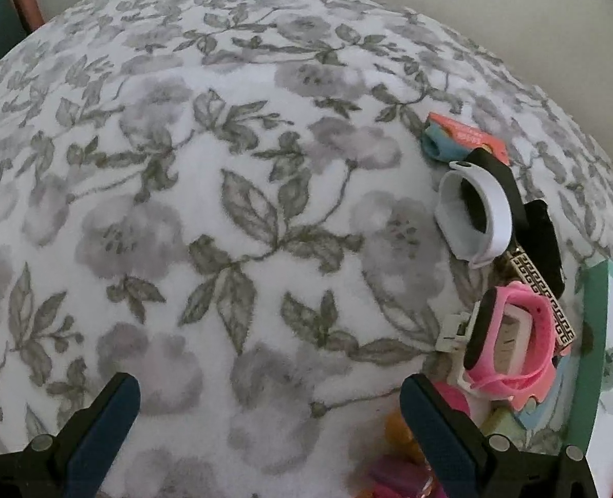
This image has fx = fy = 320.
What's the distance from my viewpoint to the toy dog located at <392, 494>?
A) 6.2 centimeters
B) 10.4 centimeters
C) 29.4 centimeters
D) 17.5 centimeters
B
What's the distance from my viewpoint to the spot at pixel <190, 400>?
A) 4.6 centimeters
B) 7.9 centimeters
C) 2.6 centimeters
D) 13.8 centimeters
D
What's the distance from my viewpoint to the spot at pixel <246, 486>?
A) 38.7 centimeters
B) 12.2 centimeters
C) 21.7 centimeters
B
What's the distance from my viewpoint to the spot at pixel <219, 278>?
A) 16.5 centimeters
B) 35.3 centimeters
A
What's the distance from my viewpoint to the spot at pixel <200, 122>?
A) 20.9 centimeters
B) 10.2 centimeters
A
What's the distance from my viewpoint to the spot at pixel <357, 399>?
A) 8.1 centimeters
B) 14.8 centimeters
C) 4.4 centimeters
B
